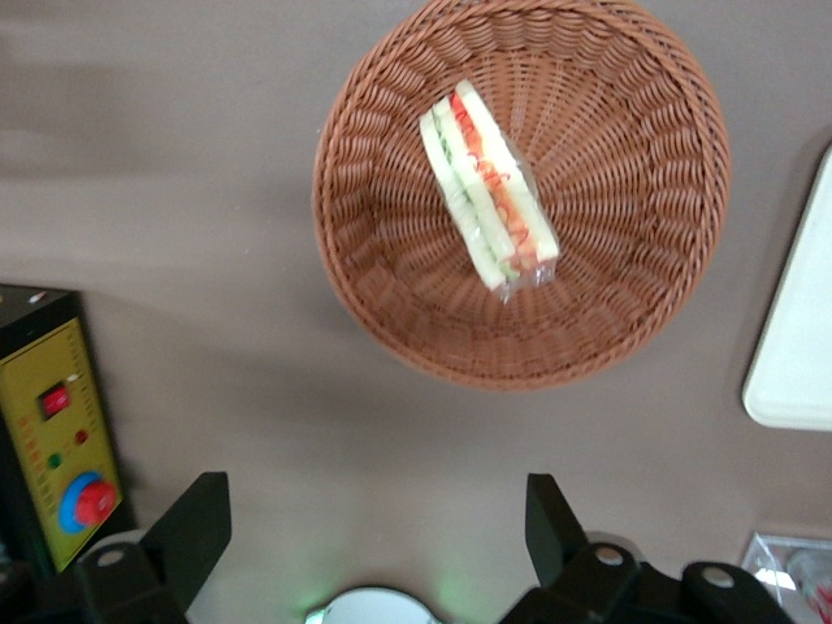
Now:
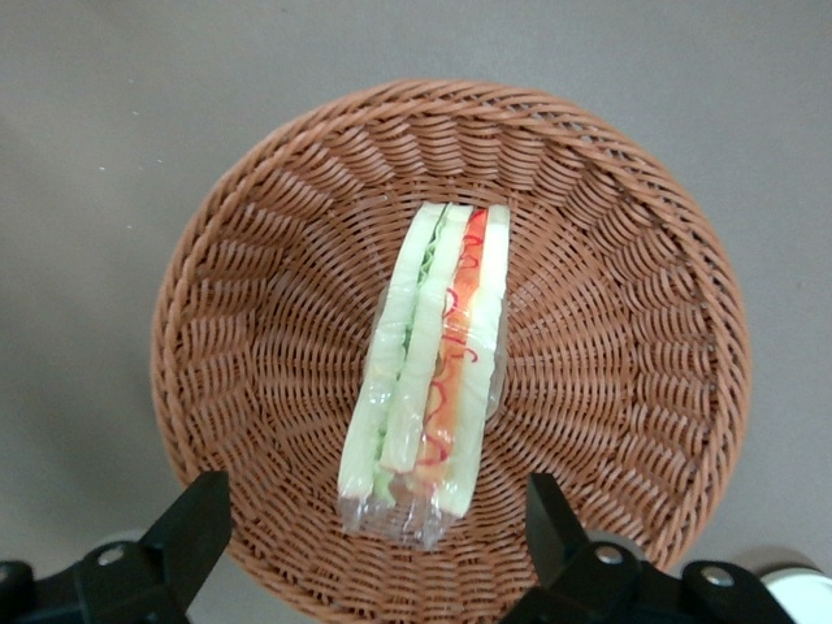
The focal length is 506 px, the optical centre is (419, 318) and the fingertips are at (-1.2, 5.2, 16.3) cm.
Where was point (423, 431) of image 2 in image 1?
[508, 231]
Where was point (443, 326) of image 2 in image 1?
[480, 175]
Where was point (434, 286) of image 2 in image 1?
[460, 158]
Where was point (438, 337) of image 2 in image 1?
[482, 182]
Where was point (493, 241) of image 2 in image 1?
[472, 107]
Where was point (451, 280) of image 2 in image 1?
[466, 147]
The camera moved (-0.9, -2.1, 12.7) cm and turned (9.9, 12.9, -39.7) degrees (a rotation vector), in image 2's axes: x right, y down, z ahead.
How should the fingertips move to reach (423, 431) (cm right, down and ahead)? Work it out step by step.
Match in image 1: (508, 231)
Lens distortion: small
Corrected for the turn = (508, 231) rotated by (-9.9, -12.9, 39.7) degrees = (407, 351)
Parallax in y = 351 − 431 = -80 px
Pixels from centre = 351 − 318 = 33 px
Depth = (focal length × move down − pixels from centre × move ahead) ÷ parallax = (506 × (-2.1) − 33 × 12.7) ÷ (-80) = (-1062.6 − 419.1) ÷ (-80) = -1481.7 ÷ (-80) = 18.5 cm
Right of the camera = (x − centre x) × depth ÷ focal length = (423 − 419) × 18.5 ÷ 506 = 0.1 cm
Down from the camera = (y − centre y) × depth ÷ focal length = (431 − 318) × 18.5 ÷ 506 = 4.1 cm
From the fingertips = (right, down, depth) − fingertips = (0.1, 4.1, 18.5) − (-1.2, 5.2, 16.3) = (1.3, -1.1, 2.2) cm
Would the fingertips close on that exact spot? no
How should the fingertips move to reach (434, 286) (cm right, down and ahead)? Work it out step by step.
Match in image 1: (460, 158)
Lens distortion: small
Corrected for the turn = (460, 158) rotated by (-9.9, -12.9, 39.7) degrees = (415, 268)
Parallax in x = 415 − 434 = -19 px
Pixels from centre = 415 − 419 = -4 px
Depth = (focal length × move right − pixels from centre × move ahead) ÷ parallax = (506 × (-0.9) − (-4) × 12.7) ÷ (-19) = (-455.4 − (-50.8)) ÷ (-19) = -404.6 ÷ (-19) = 21.3 cm
Right of the camera = (x − centre x) × depth ÷ focal length = (434 − 419) × 21.3 ÷ 506 = 0.6 cm
Down from the camera = (y − centre y) × depth ÷ focal length = (286 − 318) × 21.3 ÷ 506 = -1.3 cm
From the fingertips = (right, down, depth) − fingertips = (0.6, -1.3, 21.3) − (-1.2, 5.2, 16.3) = (1.8, -6.5, 5.0) cm
Would the fingertips close on that exact spot? no
